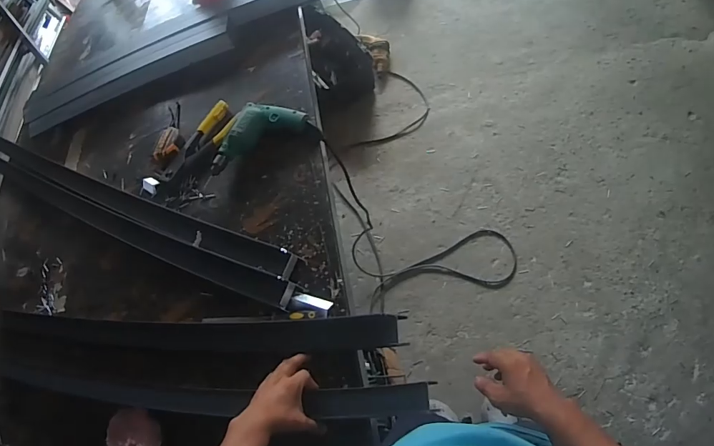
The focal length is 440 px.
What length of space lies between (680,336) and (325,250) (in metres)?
1.261

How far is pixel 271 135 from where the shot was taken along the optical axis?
0.906m

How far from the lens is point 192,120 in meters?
1.037

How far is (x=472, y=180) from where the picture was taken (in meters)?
1.607

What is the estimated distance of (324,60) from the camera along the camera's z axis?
2.012m

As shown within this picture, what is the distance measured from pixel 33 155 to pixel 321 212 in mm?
1114

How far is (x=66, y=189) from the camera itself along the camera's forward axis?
1036mm

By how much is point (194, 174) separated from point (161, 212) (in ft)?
0.376

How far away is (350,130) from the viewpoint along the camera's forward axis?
1807 mm

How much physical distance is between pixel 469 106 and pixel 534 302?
0.856 meters

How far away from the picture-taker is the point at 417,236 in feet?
5.134

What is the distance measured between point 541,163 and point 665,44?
99.9 centimetres

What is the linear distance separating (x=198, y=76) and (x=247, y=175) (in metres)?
0.416

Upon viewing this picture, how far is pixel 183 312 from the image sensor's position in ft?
2.612

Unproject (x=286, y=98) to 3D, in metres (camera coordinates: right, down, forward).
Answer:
(-0.164, -0.287, 0.985)

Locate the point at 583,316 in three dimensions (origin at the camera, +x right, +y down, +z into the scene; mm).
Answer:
(747, 337, 1316)

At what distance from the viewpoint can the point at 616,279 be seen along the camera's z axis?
51.89 inches

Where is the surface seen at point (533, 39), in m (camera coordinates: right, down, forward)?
(0.842, -0.834, 1.827)
